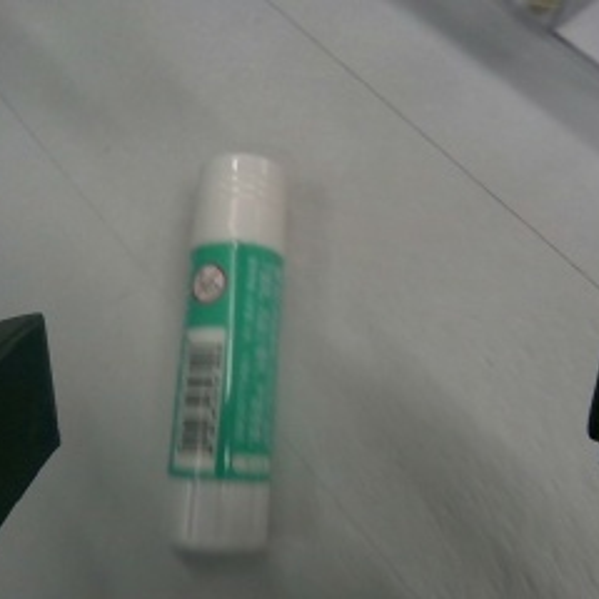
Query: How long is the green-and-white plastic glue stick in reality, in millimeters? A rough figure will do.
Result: 103 mm
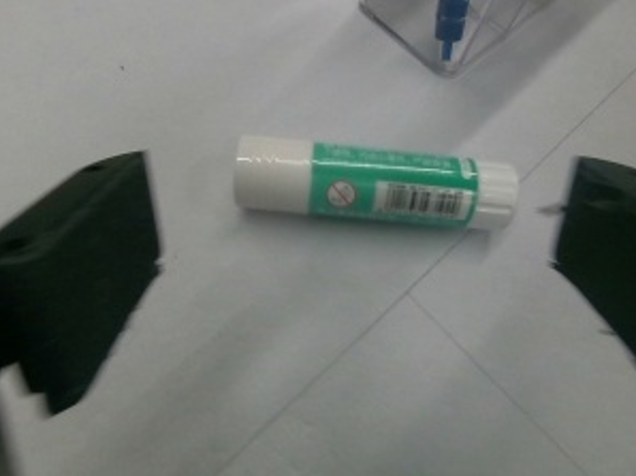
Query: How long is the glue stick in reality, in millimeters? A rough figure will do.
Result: 95 mm
